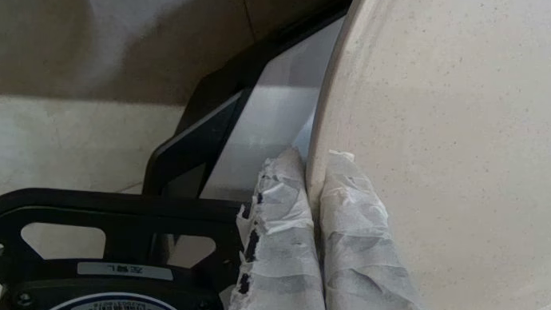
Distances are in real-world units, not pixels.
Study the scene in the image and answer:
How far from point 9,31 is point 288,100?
0.349 metres

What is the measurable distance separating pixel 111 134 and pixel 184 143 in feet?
0.762

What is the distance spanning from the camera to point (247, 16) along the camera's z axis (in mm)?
667

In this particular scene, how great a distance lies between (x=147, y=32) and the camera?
0.638 metres

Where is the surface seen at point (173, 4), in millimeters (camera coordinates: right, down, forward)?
(-122, -178, 636)

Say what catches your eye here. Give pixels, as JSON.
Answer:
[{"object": "plate", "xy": [539, 161]}]

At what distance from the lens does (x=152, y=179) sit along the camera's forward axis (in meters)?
0.479

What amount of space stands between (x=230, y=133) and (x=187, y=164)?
4.9cm

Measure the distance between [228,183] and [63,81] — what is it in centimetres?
28.3

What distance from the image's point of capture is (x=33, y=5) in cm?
59.4

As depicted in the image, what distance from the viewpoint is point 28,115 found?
63.0cm

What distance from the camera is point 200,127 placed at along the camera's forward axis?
0.473m

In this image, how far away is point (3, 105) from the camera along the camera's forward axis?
0.619 m

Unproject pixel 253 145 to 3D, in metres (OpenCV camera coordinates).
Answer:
(-0.020, -0.008, 0.476)

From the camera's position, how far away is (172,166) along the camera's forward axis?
0.478m
